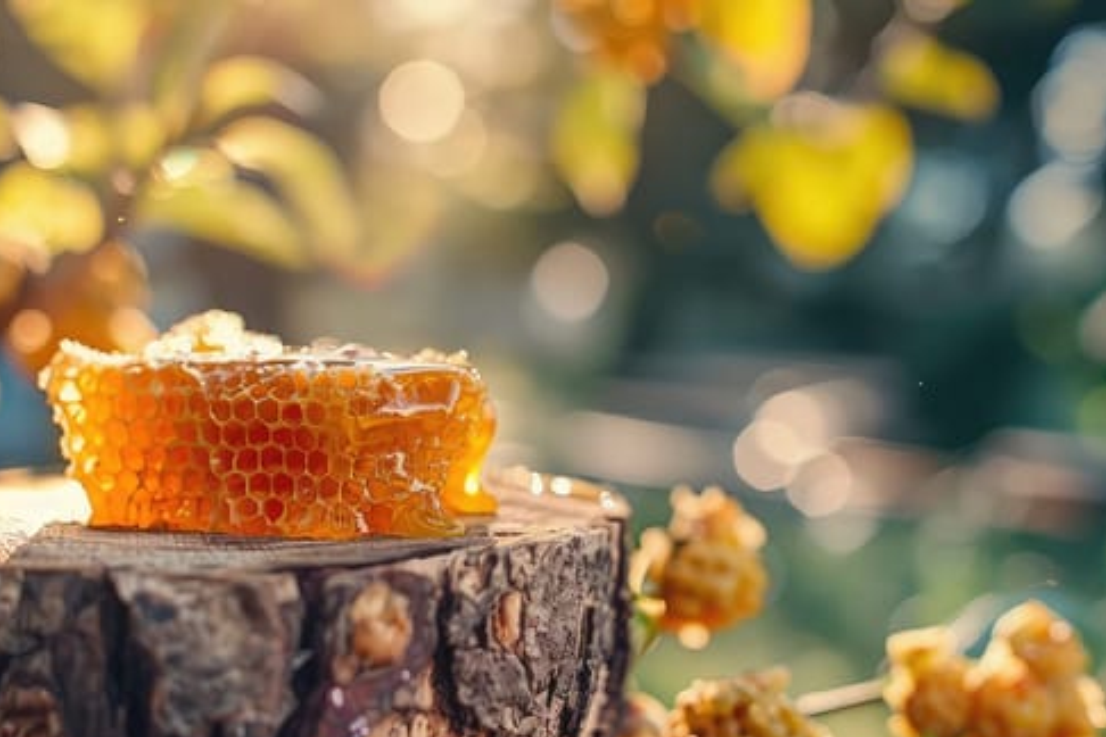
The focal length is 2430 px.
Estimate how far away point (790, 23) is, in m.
0.67
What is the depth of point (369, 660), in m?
0.50
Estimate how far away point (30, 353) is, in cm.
65.3
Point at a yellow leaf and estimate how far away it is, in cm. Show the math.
Location: (818, 176)
Edges: (720, 199), (911, 153)
Span in the image = √((911 − 720)² + (199 − 153)²) = 196 px
Actual span ≈ 6.0 cm
Distance = focal length × actual span / span in the image = 2430 × 6.0 / 196 = 74.4 cm
